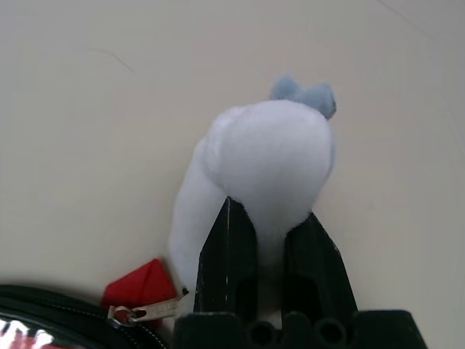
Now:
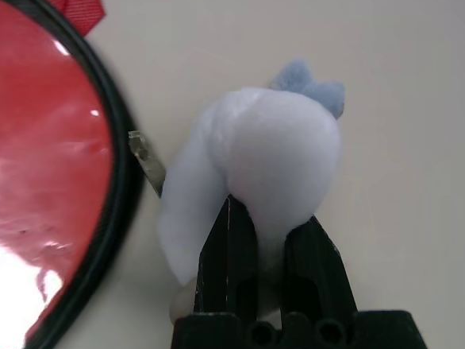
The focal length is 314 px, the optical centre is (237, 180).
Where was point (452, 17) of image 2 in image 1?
out of view
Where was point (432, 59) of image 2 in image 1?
out of view
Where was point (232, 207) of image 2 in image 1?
on the gripper
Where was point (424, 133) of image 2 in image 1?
out of view
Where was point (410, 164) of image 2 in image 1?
out of view
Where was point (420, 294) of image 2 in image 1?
out of view
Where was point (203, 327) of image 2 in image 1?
on the gripper
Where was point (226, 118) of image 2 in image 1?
moved
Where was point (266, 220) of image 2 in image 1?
moved
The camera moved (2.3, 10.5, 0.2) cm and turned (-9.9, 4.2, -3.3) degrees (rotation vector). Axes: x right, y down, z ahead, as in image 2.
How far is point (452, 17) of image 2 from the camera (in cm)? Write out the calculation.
Match in image 1: out of view, so can't triangulate
Depth by eye ≈ 20.8 cm
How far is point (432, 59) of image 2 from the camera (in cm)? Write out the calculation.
Match in image 1: out of view, so can't triangulate
Depth by eye ≈ 19.4 cm
